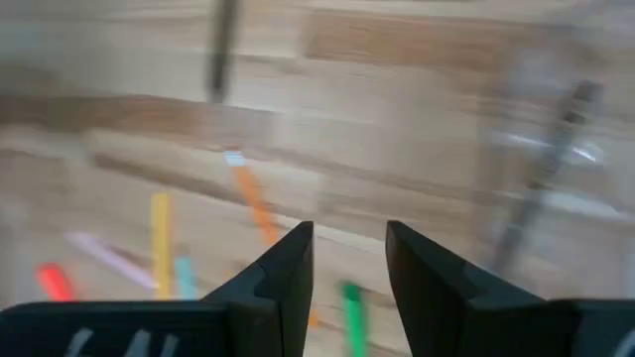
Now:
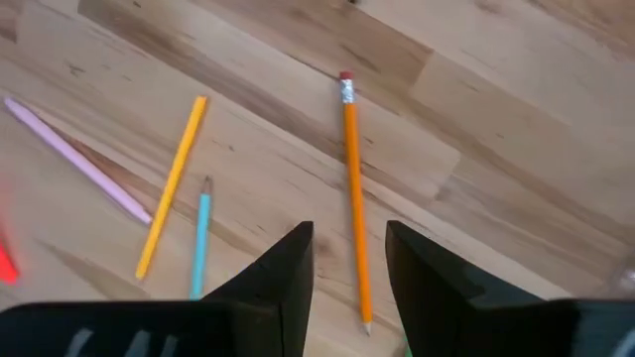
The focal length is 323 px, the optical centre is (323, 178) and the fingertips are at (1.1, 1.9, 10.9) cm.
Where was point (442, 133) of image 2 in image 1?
[304, 164]
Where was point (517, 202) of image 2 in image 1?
[377, 196]
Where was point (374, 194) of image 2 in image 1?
[281, 223]
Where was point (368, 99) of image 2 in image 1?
[249, 158]
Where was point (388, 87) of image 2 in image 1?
[256, 146]
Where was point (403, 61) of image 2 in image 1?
[258, 126]
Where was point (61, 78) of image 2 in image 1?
[98, 211]
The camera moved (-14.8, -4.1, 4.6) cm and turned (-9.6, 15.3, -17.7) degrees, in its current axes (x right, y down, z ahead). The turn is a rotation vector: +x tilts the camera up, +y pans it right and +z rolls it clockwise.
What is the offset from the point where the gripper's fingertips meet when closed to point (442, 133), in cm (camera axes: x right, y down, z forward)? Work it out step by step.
Same point in image 1: (304, 164)
Lens distortion: small
Corrected for the turn = (304, 164) rotated by (9.6, -15.3, 17.7) degrees = (228, 88)
Shift in x = 228 - 442 = -214 px
Pixels from centre = 228 - 323 = -95 px
Depth = (focal length * move right - pixels from centre * move ahead) / shift = (323 * (-14.8) - (-95) * 4.6) / (-214) = (-4780.4 - (-437)) / (-214) = -4343.4 / (-214) = 20.3 cm
Right of the camera = (x - centre x) * depth / focal length = (442 - 323) * 20.3 / 323 = 7.5 cm
Down from the camera = (y - centre y) * depth / focal length = (133 - 178) * 20.3 / 323 = -2.8 cm
From the fingertips = (right, down, depth) - fingertips = (7.5, -2.8, 20.3) - (1.1, 1.9, 10.9) = (6.4, -4.7, 9.4) cm
If I closed now, would that point be between the fingertips? no
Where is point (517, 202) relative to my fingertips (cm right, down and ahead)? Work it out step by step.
Same point in image 1: (377, 196)
Lens distortion: small
Corrected for the turn = (377, 196) rotated by (9.6, -15.3, 17.7) degrees = (292, 145)
Shift in x = 292 - 517 = -225 px
Pixels from centre = 292 - 323 = -31 px
Depth = (focal length * move right - pixels from centre * move ahead) / shift = (323 * (-14.8) - (-31) * 4.6) / (-225) = (-4780.4 - (-142.6)) / (-225) = -4637.8 / (-225) = 20.6 cm
Right of the camera = (x - centre x) * depth / focal length = (517 - 323) * 20.6 / 323 = 12.4 cm
Down from the camera = (y - centre y) * depth / focal length = (202 - 178) * 20.6 / 323 = 1.5 cm
From the fingertips = (right, down, depth) - fingertips = (12.4, 1.5, 20.6) - (1.1, 1.9, 10.9) = (11.3, -0.4, 9.7) cm
If I closed now, would that point be between the fingertips? no
